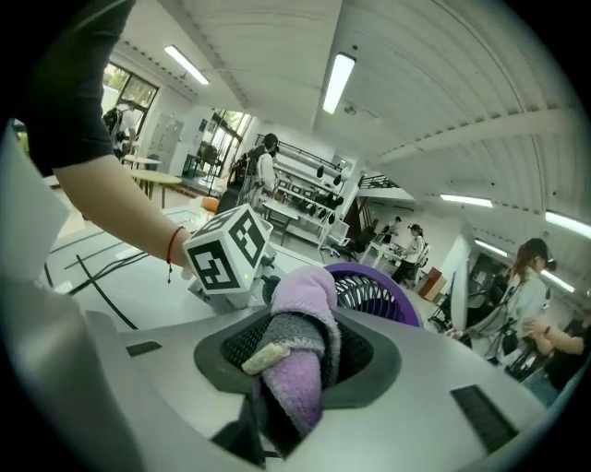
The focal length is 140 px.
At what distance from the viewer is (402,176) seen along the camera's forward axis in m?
3.301

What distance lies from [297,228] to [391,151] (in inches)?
120.70

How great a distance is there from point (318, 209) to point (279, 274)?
3.175 metres

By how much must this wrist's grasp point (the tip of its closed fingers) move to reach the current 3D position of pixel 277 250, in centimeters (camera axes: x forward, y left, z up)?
(42.4, 7.3, 0.3)

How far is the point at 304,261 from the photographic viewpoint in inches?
21.85

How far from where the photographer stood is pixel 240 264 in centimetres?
12.8

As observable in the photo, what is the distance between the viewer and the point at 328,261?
3.051 metres

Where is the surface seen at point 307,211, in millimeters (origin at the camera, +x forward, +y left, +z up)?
(3362, -214, 636)

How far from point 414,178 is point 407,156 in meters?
1.277

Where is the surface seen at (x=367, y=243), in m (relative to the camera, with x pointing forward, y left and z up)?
(3.540, -1.887, -0.172)

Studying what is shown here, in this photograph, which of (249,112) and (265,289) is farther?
(249,112)

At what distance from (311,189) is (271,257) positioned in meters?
3.318

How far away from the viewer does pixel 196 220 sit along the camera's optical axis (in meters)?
0.452

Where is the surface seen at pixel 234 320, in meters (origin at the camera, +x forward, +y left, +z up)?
(0.072, 0.039, -0.050)

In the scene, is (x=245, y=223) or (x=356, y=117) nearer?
(x=245, y=223)

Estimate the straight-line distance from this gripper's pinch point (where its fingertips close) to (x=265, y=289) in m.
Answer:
0.097

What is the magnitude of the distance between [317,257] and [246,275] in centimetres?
293.2

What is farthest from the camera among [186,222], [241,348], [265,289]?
[186,222]

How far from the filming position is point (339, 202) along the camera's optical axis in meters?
3.069

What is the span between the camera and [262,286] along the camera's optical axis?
0.190 m

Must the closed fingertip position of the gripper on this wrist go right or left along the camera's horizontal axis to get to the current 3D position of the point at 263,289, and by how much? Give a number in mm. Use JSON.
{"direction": "left", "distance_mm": 42}

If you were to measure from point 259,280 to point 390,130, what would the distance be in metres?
3.281

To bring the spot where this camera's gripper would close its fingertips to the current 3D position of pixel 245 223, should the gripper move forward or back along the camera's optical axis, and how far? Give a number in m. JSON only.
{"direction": "forward", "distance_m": 0.042}

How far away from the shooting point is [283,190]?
310.8 cm

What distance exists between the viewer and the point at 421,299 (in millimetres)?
3212

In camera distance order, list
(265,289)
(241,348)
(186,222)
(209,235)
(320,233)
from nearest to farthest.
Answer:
1. (241,348)
2. (209,235)
3. (265,289)
4. (186,222)
5. (320,233)

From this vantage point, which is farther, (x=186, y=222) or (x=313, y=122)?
(x=313, y=122)
